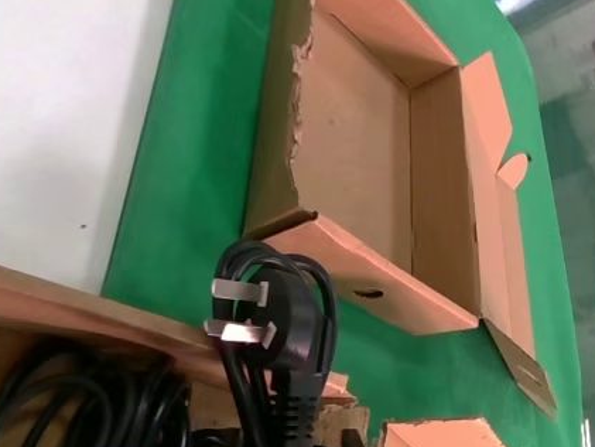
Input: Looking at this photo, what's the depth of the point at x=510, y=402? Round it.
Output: 0.49 m
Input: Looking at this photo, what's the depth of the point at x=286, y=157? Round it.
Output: 0.29 m
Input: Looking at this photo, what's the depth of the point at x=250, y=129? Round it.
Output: 0.34 m
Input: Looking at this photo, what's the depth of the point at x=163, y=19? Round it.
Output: 0.33 m
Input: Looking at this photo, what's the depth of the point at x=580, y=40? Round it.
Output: 5.04 m
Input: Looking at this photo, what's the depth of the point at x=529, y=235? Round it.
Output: 0.65 m
